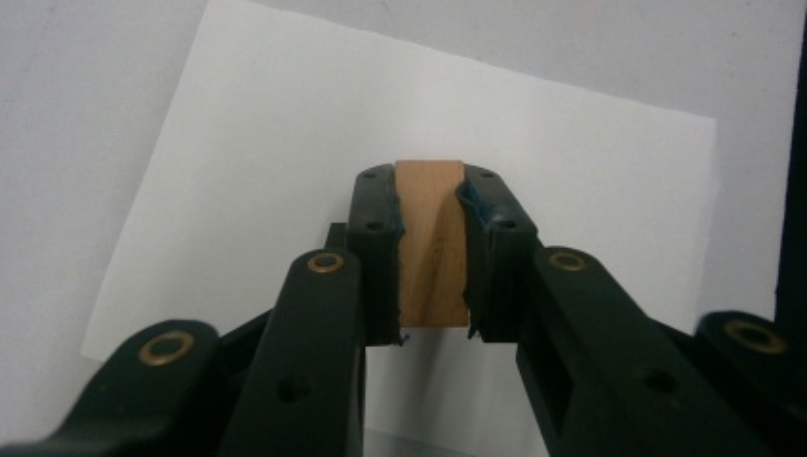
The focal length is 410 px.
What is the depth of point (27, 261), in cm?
10.4
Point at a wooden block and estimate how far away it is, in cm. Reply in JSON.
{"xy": [431, 244], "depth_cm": 9.8}
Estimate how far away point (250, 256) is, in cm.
10.7
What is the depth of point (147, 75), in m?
0.113
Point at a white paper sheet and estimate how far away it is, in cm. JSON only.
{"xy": [236, 143], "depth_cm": 11.1}
